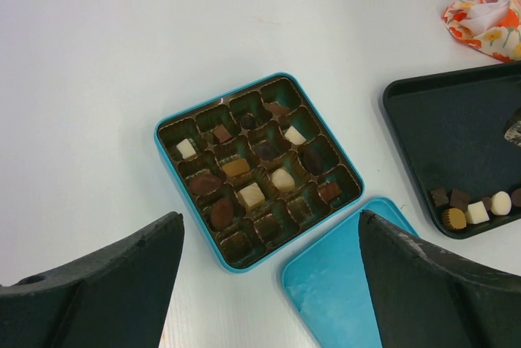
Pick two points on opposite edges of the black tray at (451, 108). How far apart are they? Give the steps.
Physical size: about 24.2 cm
Edges: (463, 70), (517, 219)
Size in the image = sqrt((517 - 463)^2 + (219 - 70)^2) = 158 px
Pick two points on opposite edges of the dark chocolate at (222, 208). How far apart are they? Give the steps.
Physical size: about 3.5 cm
Edges: (222, 198), (222, 229)
Size in the image = 229 - 198 = 31 px
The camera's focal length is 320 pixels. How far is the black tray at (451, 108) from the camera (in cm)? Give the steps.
Distance = focal length * physical size / size in the image = 320 * 24.2 / 158 = 49.0 cm
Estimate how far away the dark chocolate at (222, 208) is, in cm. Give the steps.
Distance = focal length * physical size / size in the image = 320 * 3.5 / 31 = 36.1 cm
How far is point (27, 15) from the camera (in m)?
0.40
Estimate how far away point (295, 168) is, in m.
0.38
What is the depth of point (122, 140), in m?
0.38
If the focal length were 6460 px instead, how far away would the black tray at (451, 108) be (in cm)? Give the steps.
Distance = focal length * physical size / size in the image = 6460 * 24.2 / 158 = 989.4 cm
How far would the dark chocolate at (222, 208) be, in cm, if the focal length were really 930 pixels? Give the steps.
Distance = focal length * physical size / size in the image = 930 * 3.5 / 31 = 105.0 cm
